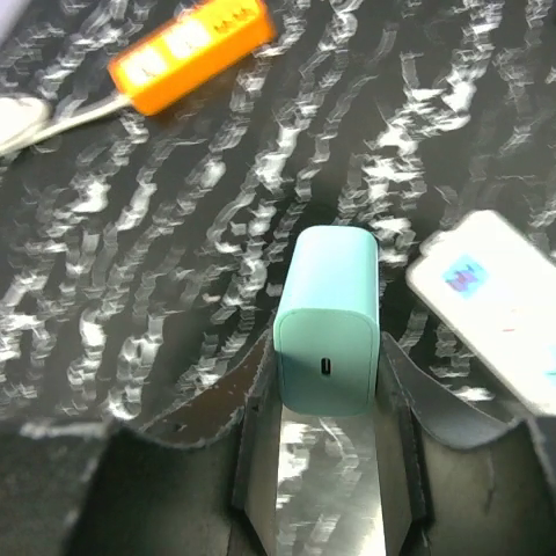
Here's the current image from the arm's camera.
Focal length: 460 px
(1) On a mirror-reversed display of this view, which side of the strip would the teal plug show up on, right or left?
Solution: right
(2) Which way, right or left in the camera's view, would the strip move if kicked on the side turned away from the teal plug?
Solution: left
